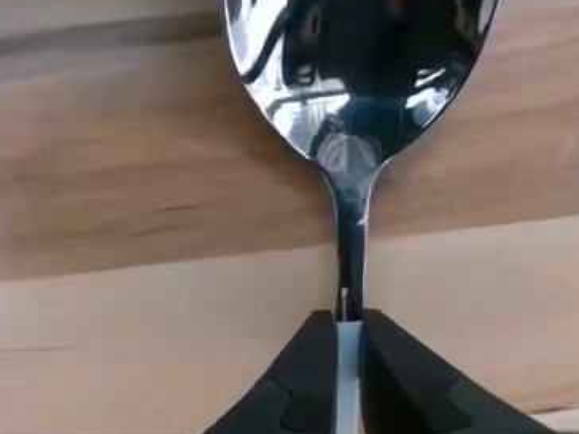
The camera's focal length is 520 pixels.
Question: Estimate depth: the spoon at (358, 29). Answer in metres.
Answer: about 0.084 m

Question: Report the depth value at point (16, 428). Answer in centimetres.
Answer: about 11.0 cm

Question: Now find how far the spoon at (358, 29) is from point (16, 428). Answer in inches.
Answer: about 4.2 in

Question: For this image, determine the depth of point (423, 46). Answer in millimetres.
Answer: about 85 mm

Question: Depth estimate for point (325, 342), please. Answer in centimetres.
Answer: about 8.6 cm

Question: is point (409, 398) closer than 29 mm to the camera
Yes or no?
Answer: no

